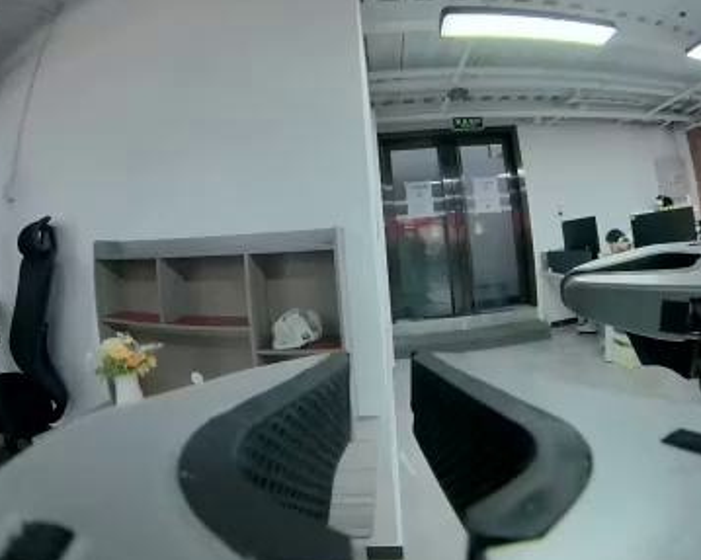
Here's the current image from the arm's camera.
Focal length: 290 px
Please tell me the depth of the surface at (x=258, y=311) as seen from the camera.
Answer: 861 millimeters
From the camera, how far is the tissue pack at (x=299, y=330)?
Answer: 827 millimeters
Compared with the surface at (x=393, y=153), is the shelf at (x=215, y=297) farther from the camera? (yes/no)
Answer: no
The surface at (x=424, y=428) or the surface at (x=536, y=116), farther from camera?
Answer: the surface at (x=536, y=116)
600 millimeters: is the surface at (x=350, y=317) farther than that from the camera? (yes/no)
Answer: yes
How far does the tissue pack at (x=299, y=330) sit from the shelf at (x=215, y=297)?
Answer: 345 millimeters
